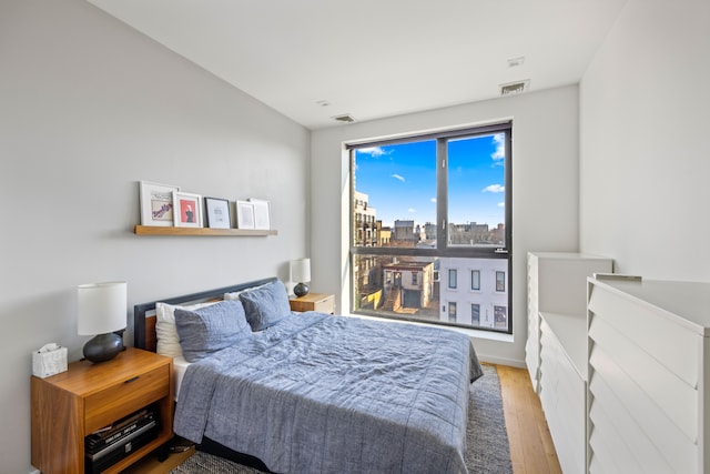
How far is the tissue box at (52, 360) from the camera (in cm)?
163.1
